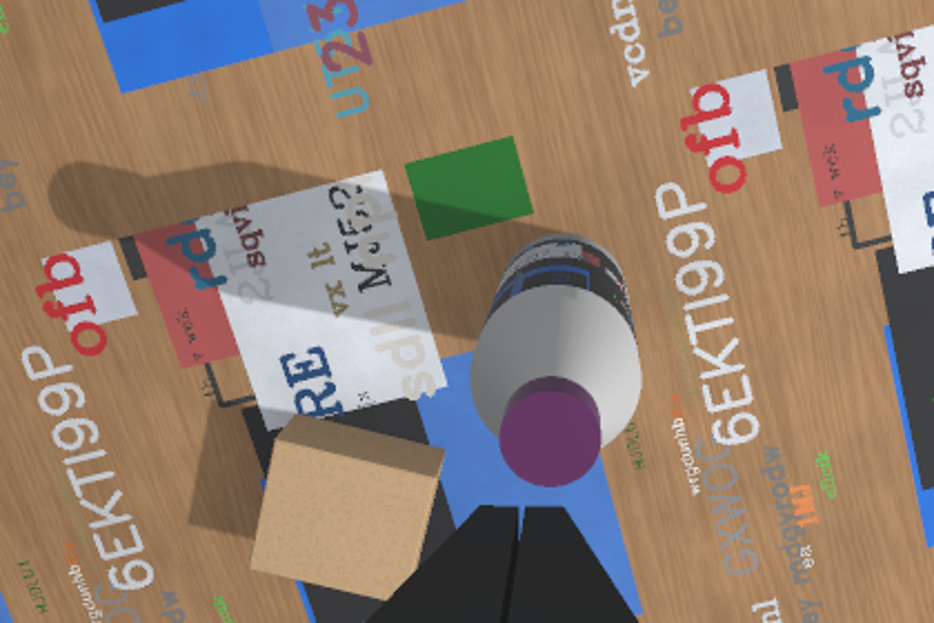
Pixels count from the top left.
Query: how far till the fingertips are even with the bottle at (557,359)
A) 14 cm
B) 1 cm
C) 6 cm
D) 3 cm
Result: A)
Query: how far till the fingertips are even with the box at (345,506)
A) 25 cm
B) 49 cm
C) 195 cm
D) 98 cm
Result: A)
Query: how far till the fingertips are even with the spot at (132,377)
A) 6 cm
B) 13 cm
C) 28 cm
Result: C)
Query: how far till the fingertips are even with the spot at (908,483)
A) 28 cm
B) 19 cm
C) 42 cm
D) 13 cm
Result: A)
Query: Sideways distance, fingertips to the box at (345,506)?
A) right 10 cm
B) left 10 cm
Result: B)
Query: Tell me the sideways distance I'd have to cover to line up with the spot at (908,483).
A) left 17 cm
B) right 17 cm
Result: B)
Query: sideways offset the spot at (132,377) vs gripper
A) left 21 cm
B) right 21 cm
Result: A)
